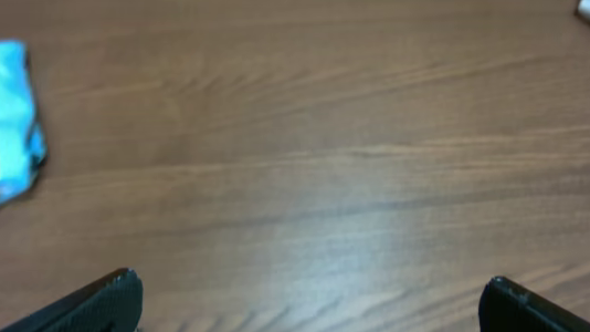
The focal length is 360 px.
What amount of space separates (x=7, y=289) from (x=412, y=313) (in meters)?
0.378

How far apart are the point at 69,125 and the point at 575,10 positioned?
74.3cm

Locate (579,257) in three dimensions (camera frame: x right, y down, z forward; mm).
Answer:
(305, 98, 365)

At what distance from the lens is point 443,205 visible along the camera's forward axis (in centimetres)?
38.9

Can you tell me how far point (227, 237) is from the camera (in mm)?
368

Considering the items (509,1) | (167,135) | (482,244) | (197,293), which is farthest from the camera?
(509,1)

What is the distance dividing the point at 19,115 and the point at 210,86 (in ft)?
0.658

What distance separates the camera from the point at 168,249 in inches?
14.24

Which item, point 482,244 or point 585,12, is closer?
point 482,244

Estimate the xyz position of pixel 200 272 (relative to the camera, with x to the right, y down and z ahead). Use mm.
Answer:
(-91, 103, 352)

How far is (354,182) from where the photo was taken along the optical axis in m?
0.399

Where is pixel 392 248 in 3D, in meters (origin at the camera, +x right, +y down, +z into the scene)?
(0.101, 0.085, 0.366)

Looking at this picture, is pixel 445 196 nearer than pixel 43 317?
No

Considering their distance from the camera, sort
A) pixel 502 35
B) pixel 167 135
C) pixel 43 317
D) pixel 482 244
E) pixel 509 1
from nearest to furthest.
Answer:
pixel 43 317 → pixel 482 244 → pixel 167 135 → pixel 502 35 → pixel 509 1

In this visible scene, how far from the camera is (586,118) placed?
0.447 metres

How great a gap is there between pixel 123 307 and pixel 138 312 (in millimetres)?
11

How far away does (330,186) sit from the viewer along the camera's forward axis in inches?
15.58

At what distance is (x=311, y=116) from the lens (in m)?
0.436

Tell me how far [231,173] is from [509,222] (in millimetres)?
311

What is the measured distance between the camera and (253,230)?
37.1cm

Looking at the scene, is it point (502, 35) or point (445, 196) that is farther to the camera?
point (502, 35)

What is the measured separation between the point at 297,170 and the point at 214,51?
20.5 cm

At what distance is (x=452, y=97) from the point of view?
0.456 metres
